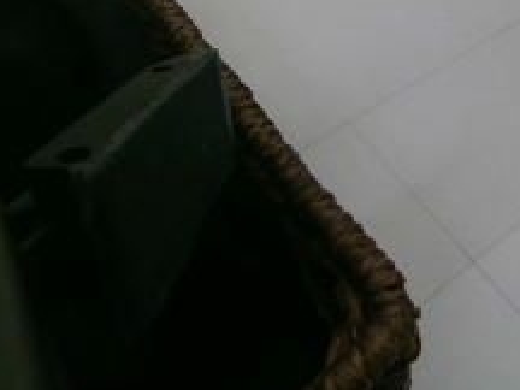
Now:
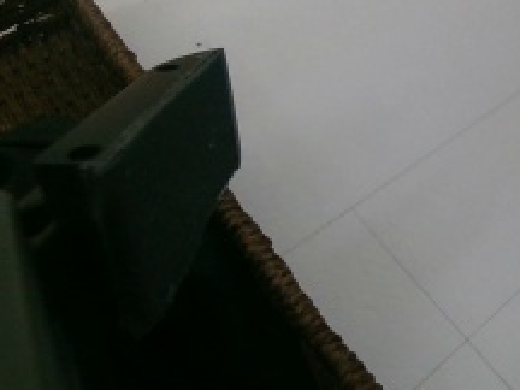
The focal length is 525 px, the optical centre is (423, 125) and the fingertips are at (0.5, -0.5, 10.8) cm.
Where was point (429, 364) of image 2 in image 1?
[433, 284]
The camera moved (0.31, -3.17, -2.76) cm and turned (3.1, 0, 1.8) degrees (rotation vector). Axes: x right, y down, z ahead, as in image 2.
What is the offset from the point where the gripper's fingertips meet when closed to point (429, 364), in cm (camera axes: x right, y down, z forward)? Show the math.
In image 1: (433, 284)
Lens distortion: small
Without the rotation = (433, 284) rotated by (-3.1, 0, -1.8) degrees = (439, 315)
Parallax in y = 315 - 364 = -49 px
Pixels from centre = 315 - 125 = 190 px
Depth = (focal length × move down - pixels from centre × move ahead) / parallax = (525 × (-3.17) - 190 × (-2.76)) / (-49) = (-1664.25 - (-524.4)) / (-49) = -1139.85 / (-49) = 23.3 cm
Right of the camera = (x - centre x) × depth / focal length = (429 - 423) × 23.3 / 525 = 0.3 cm
Down from the camera = (y - centre y) × depth / focal length = (364 - 125) × 23.3 / 525 = 10.6 cm
Offset = (right, down, depth) - fingertips = (0.3, 10.6, 23.3) - (0.5, -0.5, 10.8) = (-0.2, 11.1, 12.5) cm
Between the fingers? no
